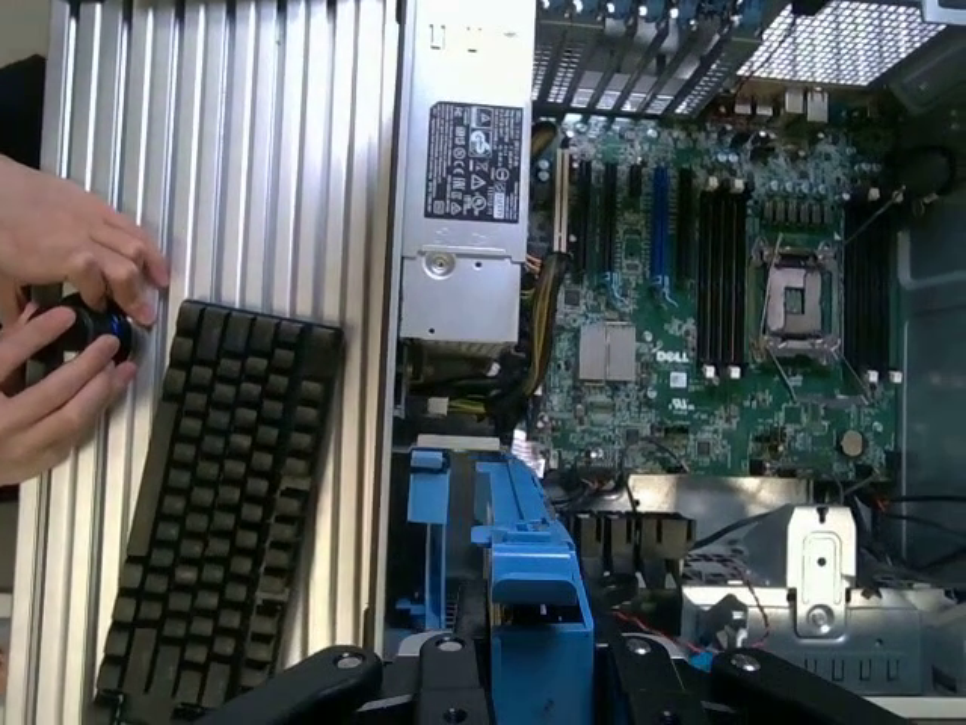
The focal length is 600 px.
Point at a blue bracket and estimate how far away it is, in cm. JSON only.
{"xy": [541, 650], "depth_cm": 10.2}
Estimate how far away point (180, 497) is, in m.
0.427
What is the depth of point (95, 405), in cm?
41.5
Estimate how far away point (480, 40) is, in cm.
32.1
